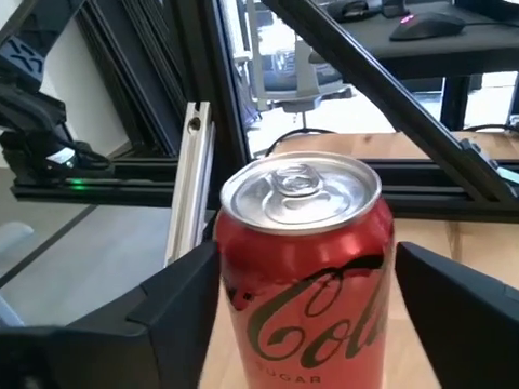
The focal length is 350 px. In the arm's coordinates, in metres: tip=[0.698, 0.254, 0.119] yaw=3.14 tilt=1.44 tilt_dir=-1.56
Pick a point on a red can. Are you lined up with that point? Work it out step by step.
Red can: pixel (305, 222)
Where the gripper would land if it went straight down: (319, 256)
Gap right in the image ≈ -0.003 m
Gap up in the image ≈ -0.006 m, after correcting for the viewing angle (in raw pixels, the point is above the landing spot)
Image right, in the arm's axes = (cos(yaw), sin(yaw)) = (cos(3.14), sin(3.14)) = (-1.000, 0.002)
Image up, in the arm's axes = (-sin(yaw), cos(yaw)) = (-0.002, -1.000)
Move = gap right × image right + gap up × image up = -0.003 × (-1.000, 0.002) + (-0.006) × (-0.002, -1.000) = (0.003, 0.006) m
Goal = tip + move = (0.698, 0.254) + (0.003, 0.006) = (0.701, 0.260) m
Distance to move = √(0.003² + 0.006²) = 0.007 m
Lined up (within 0.02 m)? 0.007 < 0.02, so yes
